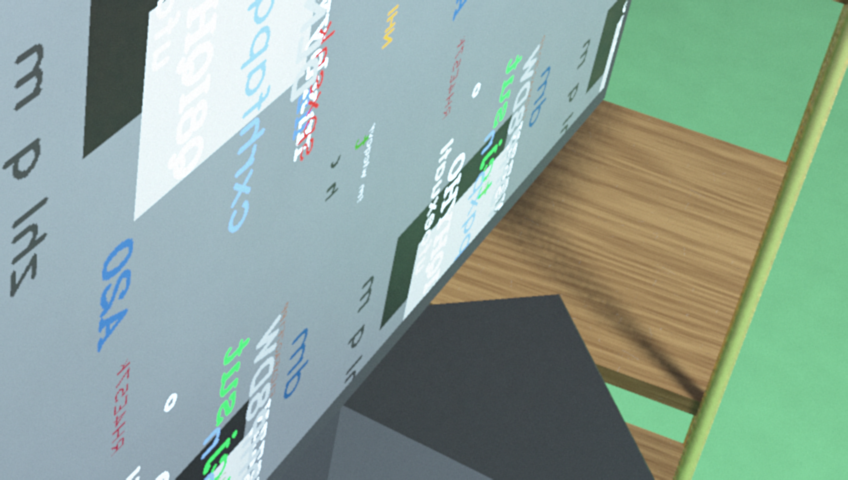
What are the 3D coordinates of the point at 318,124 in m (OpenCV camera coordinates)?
(-0.029, -0.032, 0.490)

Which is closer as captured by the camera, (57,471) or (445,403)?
(57,471)

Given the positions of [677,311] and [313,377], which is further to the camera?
[677,311]

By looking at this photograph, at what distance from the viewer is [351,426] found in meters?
0.776

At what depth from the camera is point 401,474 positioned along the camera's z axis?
75.9 centimetres

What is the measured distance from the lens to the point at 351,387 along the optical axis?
24.87 inches

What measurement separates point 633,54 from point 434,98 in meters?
2.154

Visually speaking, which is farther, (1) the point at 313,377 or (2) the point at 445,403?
(2) the point at 445,403

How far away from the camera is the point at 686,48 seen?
2.733 metres

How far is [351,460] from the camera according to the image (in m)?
0.760

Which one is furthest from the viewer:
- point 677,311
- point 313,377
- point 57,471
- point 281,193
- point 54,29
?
point 677,311

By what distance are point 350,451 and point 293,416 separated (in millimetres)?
186

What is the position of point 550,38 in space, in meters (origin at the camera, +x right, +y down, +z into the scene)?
(0.049, -0.078, 0.679)

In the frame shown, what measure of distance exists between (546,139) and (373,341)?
0.502ft

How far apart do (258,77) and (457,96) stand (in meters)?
0.170

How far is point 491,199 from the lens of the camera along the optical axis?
2.296ft

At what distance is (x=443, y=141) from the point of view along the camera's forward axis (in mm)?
606

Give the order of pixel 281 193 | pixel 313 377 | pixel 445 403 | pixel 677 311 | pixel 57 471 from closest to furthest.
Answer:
pixel 57 471
pixel 281 193
pixel 313 377
pixel 445 403
pixel 677 311

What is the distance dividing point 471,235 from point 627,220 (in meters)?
0.601

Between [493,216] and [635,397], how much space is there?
141.4cm

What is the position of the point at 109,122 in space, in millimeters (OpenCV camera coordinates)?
(-67, -25, 376)

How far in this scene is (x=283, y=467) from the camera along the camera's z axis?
59.7 centimetres

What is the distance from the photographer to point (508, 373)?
834mm
